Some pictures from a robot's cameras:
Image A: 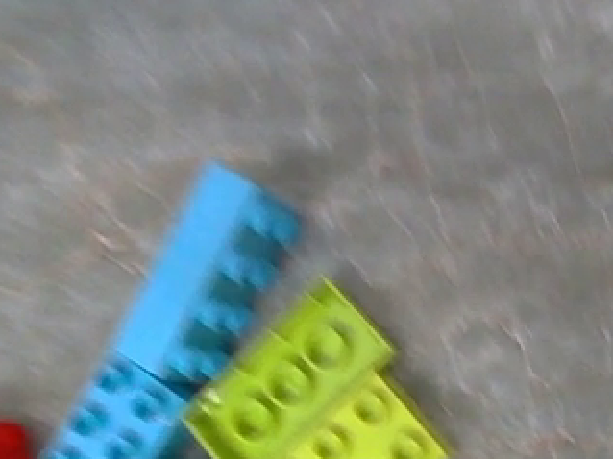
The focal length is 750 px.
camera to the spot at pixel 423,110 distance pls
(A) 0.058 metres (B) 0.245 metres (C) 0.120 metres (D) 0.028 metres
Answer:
B
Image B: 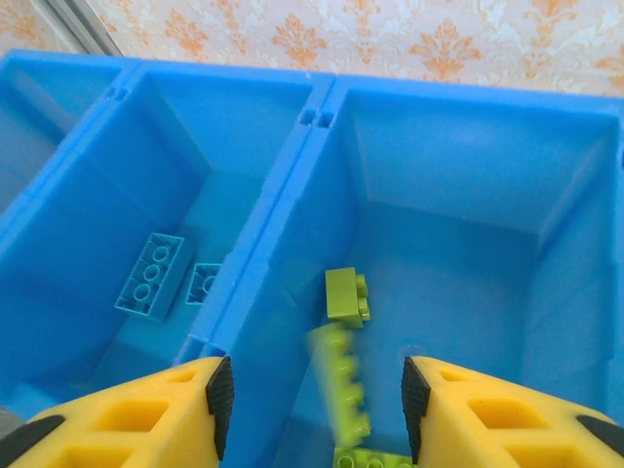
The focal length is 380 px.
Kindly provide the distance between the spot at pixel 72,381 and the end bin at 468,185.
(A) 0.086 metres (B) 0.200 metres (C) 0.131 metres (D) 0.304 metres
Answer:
D
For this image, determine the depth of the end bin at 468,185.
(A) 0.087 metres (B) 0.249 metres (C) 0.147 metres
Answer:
B
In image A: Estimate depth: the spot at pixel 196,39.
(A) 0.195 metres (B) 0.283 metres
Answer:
B
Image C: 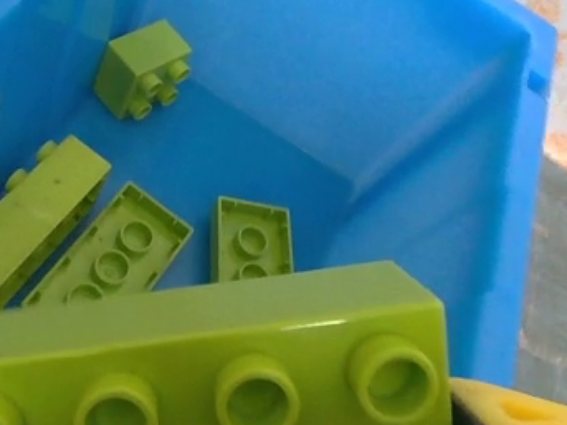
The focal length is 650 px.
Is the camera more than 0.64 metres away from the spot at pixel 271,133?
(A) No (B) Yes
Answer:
A
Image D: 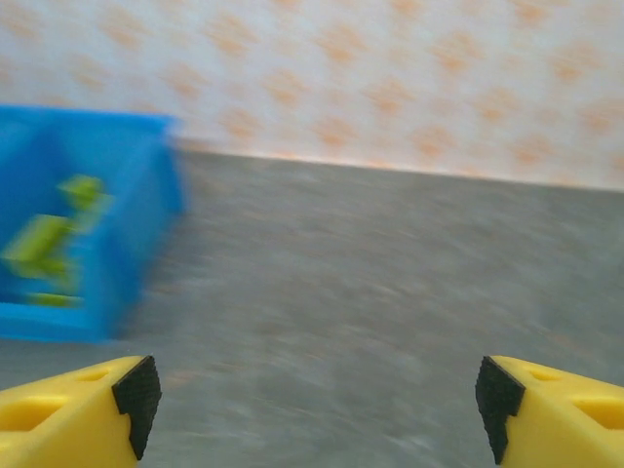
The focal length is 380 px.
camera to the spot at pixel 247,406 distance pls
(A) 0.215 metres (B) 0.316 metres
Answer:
B
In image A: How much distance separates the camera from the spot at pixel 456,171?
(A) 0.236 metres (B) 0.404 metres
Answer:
A
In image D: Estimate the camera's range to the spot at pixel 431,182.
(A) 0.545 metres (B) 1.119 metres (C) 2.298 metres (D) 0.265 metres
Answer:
A
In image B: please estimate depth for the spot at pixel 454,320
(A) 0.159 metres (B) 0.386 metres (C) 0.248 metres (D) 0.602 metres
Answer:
C
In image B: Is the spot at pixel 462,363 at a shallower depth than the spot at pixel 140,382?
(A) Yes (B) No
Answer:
B
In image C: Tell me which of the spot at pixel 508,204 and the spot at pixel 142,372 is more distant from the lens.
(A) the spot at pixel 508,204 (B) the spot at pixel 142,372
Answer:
A
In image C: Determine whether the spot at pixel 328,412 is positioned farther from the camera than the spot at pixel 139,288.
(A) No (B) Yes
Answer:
A
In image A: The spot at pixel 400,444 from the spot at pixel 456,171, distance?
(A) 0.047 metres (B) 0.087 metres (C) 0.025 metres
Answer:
B
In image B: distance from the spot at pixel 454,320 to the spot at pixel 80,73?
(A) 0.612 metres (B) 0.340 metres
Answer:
B
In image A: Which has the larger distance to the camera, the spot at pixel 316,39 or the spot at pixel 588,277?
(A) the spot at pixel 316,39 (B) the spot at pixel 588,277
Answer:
A
